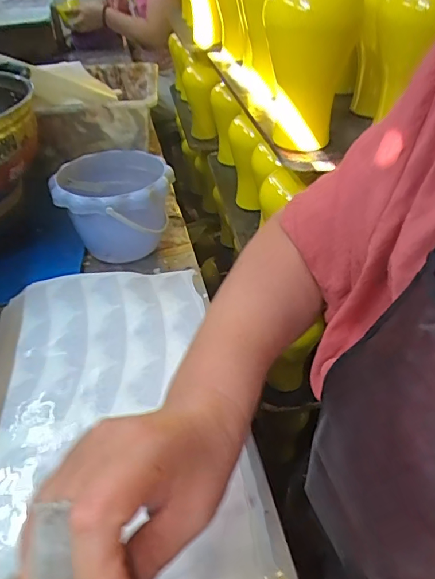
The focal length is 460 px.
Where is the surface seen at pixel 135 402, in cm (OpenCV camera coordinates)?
(-8.1, 11.2, 45.2)

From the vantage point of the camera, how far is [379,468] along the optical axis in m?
0.22

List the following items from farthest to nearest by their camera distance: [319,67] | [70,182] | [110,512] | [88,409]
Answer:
[70,182] > [319,67] > [88,409] > [110,512]

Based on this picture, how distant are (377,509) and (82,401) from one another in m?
0.31

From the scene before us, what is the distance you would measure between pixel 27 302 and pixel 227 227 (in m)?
0.69

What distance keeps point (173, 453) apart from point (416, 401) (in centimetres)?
11.6

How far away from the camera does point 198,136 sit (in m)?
1.33

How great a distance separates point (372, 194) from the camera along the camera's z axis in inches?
10.82

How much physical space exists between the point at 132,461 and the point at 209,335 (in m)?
0.14

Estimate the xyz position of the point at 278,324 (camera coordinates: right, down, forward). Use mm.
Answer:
(46, 26, 341)

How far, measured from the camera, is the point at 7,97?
0.72 m

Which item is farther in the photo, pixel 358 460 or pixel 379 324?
pixel 379 324

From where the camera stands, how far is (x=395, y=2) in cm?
47.7

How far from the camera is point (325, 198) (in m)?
0.34

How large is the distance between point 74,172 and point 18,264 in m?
0.17

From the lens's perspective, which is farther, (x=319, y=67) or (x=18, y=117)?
(x=18, y=117)

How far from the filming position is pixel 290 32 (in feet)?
1.55

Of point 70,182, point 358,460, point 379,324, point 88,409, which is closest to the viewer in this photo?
point 358,460

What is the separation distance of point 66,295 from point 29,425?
0.647 feet

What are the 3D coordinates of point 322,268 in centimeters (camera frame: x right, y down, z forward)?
(8.3, -1.6, 35.7)

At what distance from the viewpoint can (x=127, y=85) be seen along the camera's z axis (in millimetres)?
1194

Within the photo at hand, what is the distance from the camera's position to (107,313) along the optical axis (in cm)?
54.4

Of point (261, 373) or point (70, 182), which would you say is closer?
point (261, 373)
